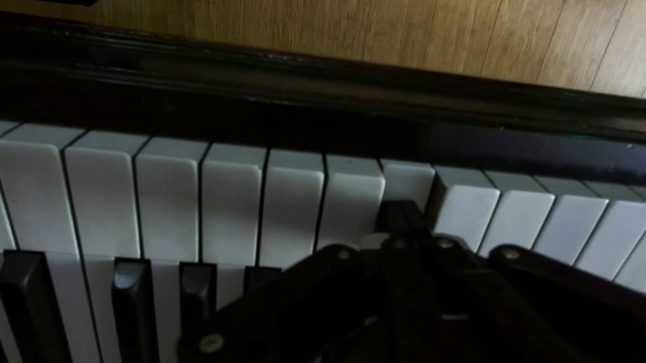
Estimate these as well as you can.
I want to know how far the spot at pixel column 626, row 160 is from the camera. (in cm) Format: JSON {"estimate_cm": 17.2}
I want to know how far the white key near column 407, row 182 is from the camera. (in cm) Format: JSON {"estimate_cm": 15.7}
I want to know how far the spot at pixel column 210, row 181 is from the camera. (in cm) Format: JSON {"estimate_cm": 14.6}
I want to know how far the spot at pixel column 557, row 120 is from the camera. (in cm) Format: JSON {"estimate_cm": 17.2}
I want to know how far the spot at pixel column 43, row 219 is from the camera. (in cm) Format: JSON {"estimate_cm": 14.9}
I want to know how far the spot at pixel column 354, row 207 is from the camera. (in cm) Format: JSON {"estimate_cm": 15.5}
